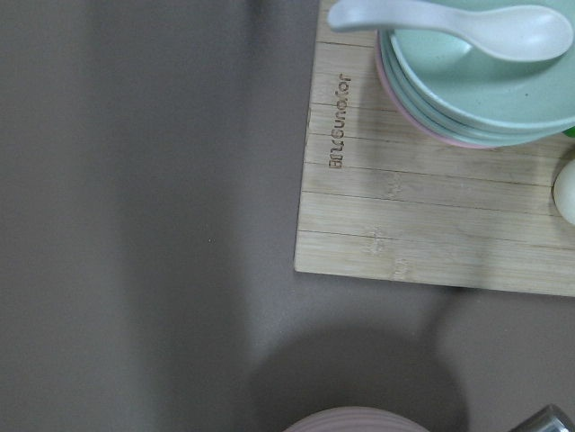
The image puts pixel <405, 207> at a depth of 32.5 centimeters.
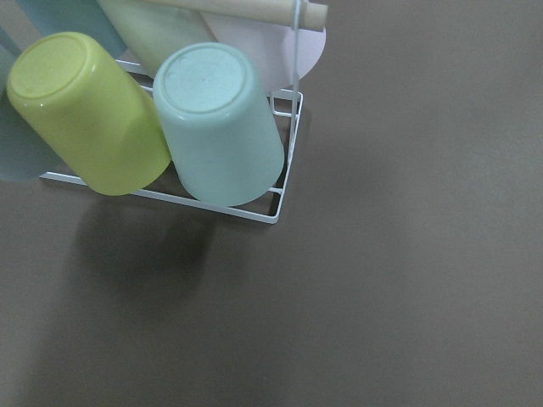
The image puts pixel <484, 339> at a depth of 31.6 centimeters.
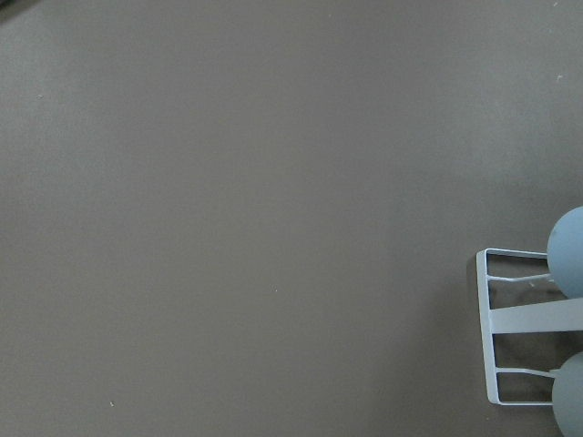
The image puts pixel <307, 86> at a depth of 41.7 centimeters.
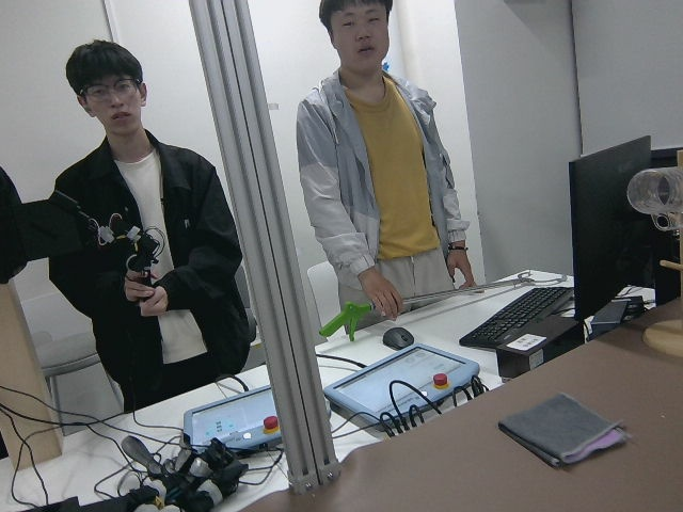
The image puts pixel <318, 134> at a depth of 150.6 centimeters.
